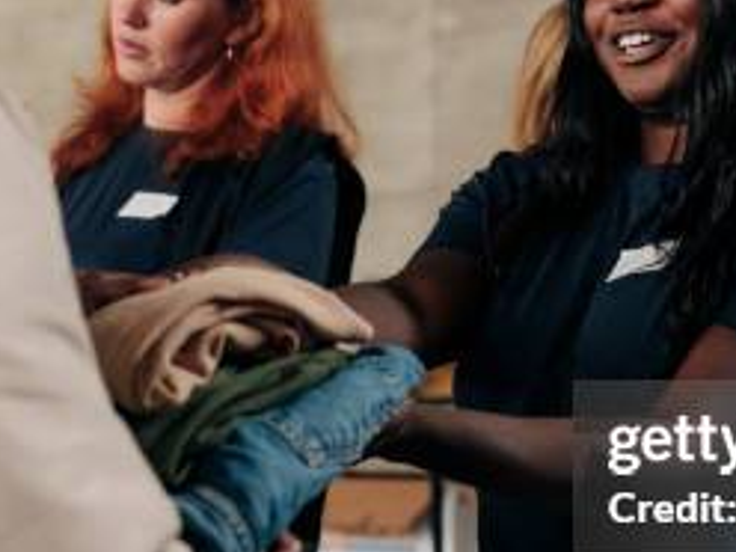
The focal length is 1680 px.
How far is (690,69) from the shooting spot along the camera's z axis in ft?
4.63

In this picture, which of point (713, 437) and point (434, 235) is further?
point (434, 235)

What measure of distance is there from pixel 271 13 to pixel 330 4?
2720 millimetres

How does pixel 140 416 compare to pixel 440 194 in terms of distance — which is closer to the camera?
pixel 140 416

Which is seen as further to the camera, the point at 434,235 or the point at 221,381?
the point at 434,235

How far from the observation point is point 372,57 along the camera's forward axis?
14.7 feet

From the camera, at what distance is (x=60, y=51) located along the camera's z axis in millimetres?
4389

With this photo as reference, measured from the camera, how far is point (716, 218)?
1320 millimetres

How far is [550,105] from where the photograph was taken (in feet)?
5.24

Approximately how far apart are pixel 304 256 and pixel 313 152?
0.43 ft

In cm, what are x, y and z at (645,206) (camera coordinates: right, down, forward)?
(24, -6, 142)

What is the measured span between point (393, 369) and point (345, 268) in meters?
0.81

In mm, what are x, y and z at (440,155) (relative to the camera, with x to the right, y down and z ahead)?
(190, -314, 4374)

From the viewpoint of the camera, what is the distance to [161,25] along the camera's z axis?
6.08 ft

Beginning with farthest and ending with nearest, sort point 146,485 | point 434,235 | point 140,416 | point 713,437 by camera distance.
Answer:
point 434,235
point 713,437
point 140,416
point 146,485

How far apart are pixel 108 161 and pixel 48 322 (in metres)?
1.14

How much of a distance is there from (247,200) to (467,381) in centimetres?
38

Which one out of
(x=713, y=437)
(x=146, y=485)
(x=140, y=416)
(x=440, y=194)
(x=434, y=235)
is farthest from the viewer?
(x=440, y=194)

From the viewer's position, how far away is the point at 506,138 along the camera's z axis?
4264mm

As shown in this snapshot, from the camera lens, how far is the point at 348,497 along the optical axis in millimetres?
4033

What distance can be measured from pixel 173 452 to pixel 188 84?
1.01m

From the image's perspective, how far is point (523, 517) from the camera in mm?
1411

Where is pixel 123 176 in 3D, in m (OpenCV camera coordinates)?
(-0.27, -0.11, 1.82)
